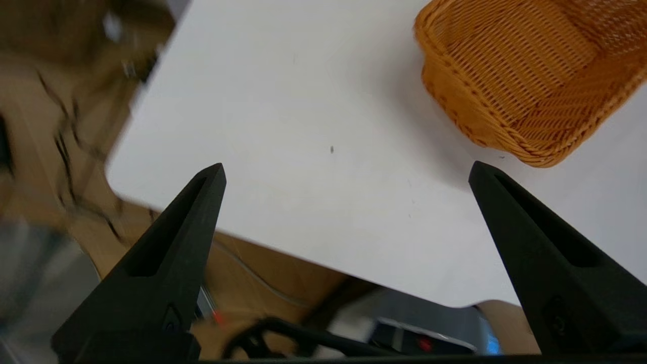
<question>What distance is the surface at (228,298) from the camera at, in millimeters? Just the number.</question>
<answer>1035</answer>
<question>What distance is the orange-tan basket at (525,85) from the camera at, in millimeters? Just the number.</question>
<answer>409</answer>
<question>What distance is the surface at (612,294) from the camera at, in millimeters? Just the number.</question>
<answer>69</answer>
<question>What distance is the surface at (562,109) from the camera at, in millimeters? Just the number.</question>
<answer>364</answer>
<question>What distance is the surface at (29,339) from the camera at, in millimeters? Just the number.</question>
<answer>963</answer>
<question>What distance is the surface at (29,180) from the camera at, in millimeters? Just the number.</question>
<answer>1032</answer>
